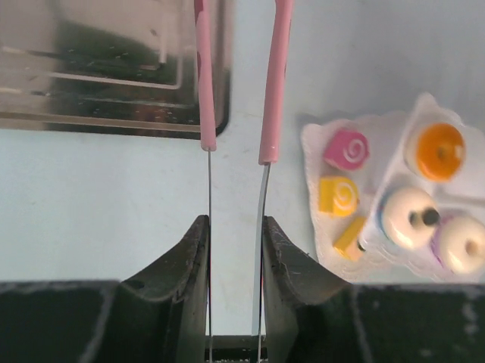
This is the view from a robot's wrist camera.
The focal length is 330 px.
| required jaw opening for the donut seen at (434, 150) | 2.6 inches |
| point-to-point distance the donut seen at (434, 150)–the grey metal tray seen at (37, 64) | 17.9 inches |
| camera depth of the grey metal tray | 14.3 inches |
